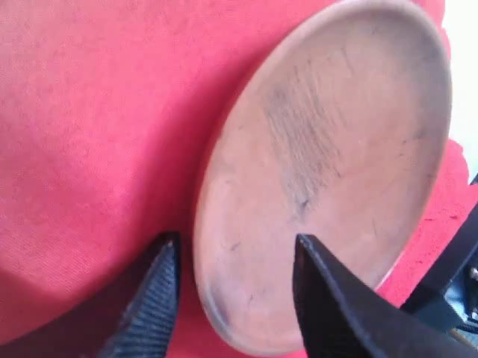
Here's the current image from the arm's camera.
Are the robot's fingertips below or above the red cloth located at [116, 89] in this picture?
The robot's fingertips appear below the red cloth located at [116, 89] in the picture.

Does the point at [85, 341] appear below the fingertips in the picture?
Yes.

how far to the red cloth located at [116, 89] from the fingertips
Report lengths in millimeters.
That's about 65 mm.

